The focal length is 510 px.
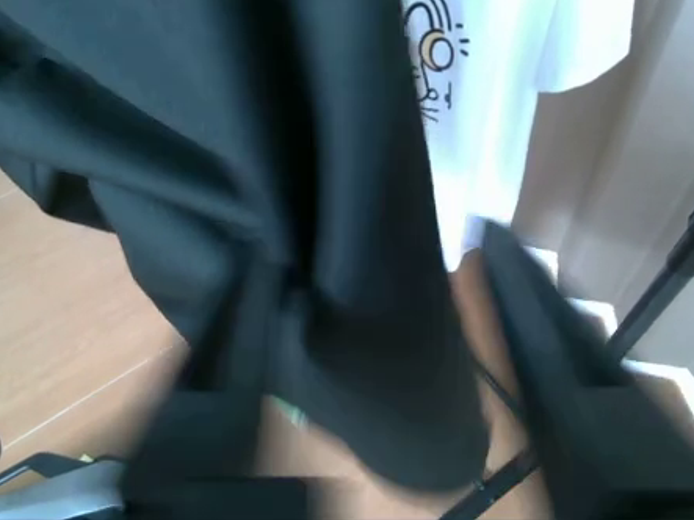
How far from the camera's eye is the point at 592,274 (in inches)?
46.32

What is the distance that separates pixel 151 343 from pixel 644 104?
1.127 meters

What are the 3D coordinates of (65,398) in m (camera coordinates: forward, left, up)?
(1.133, 0.637, -0.314)

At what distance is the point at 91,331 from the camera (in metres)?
1.227

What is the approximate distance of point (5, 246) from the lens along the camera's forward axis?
1.407 m

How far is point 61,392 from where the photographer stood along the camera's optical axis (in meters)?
1.141

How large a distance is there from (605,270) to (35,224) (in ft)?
5.007

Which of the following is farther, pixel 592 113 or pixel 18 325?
pixel 18 325

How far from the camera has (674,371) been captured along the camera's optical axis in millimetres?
1137

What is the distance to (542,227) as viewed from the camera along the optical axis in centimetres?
121.2

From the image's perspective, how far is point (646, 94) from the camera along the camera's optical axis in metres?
0.812

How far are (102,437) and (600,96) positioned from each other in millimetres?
1199

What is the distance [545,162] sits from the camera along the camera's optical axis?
3.513ft

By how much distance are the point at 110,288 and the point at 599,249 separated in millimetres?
1190

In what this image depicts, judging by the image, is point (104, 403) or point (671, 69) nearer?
point (671, 69)

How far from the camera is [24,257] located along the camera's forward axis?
4.524ft

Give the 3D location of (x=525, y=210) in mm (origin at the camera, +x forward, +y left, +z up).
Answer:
(1211, -432, 120)

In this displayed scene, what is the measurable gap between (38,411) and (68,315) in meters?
0.244

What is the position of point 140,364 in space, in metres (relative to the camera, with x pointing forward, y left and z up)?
(1.168, 0.479, -0.242)

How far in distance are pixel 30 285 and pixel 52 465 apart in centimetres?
63.6
